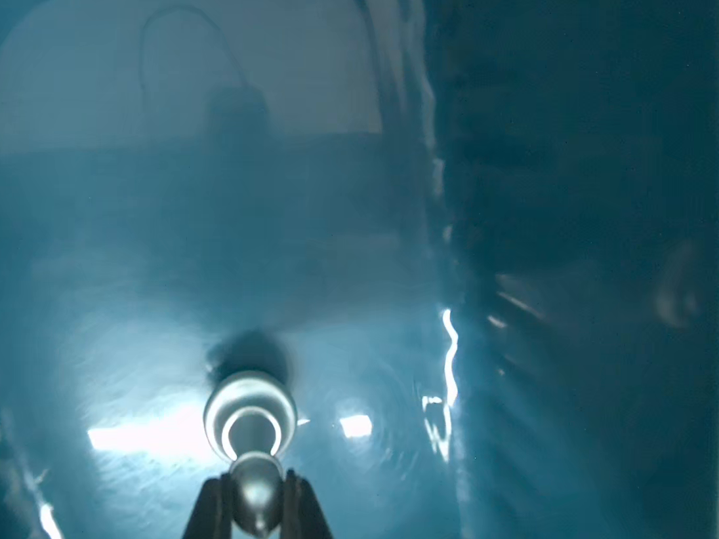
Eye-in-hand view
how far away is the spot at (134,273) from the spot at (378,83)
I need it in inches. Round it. 3
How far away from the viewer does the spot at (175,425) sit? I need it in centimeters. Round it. 12
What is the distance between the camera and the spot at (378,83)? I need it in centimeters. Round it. 11
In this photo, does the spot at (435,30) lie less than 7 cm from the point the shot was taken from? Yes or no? no
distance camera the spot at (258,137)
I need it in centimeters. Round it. 11
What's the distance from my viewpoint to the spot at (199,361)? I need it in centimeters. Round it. 12
